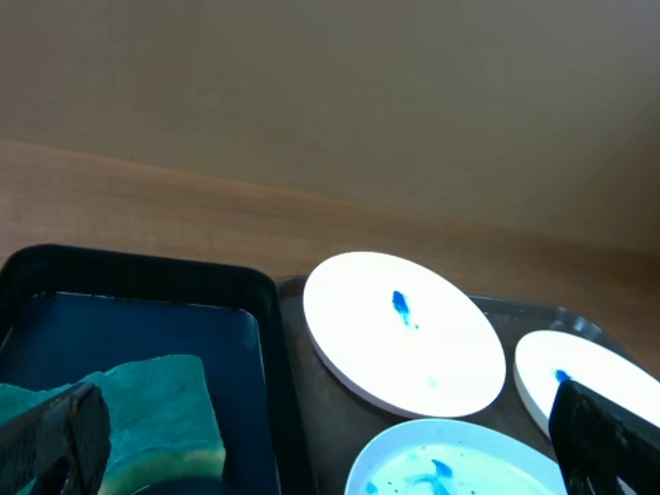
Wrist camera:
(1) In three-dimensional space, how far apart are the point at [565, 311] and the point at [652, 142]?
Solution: about 16.1 inches
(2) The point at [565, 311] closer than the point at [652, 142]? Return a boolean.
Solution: true
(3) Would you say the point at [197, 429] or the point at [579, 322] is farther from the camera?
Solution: the point at [579, 322]
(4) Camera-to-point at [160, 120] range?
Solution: about 21.1 inches
